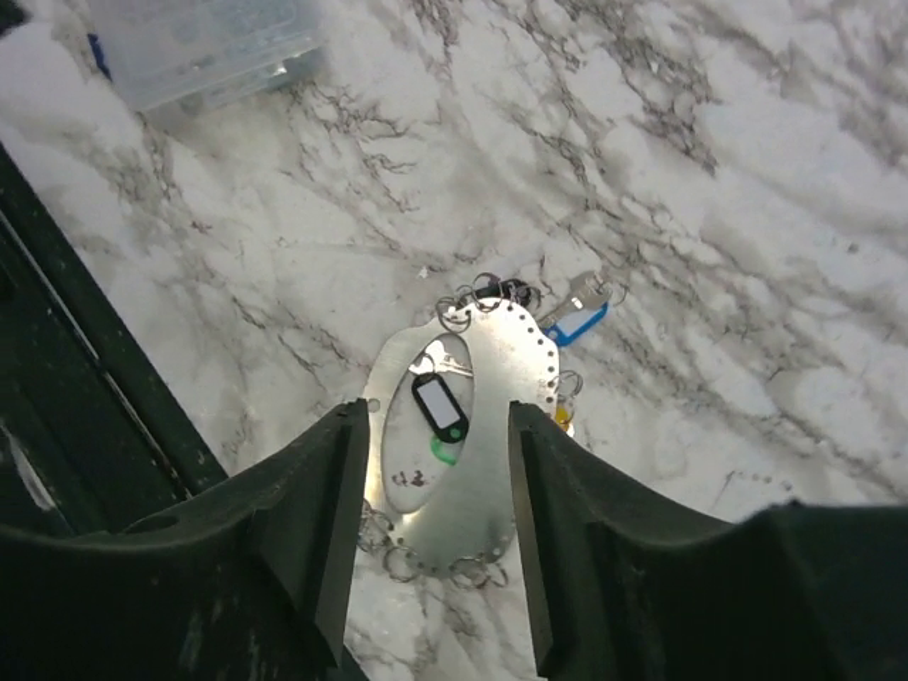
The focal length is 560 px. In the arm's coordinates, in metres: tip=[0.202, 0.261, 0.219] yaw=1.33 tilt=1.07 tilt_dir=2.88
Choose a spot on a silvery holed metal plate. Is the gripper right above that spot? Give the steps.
Silvery holed metal plate: pixel (464, 521)
Spot straight below the gripper: (445, 442)
Gap right in the picture ≈ 0.011 m
Gap up in the picture ≈ -0.049 m
Picture right, in the arm's axes = (cos(yaw), sin(yaw)) = (cos(1.33), sin(1.33)) = (0.238, 0.971)
Picture up, in the arm's axes = (-sin(yaw), cos(yaw)) = (-0.971, 0.238)
Move = gap right × picture right + gap up × picture up = 0.011 × (0.238, 0.971) + (-0.049) × (-0.971, 0.238) = (0.050, -0.001) m
Target = tip + move = (0.202, 0.261) + (0.050, -0.001) = (0.252, 0.260) m
Distance to move = √(0.050² + (-0.001)²) = 0.050 m
Lined up (within 0.02 m)? 0.050 ≥ 0.02, so no
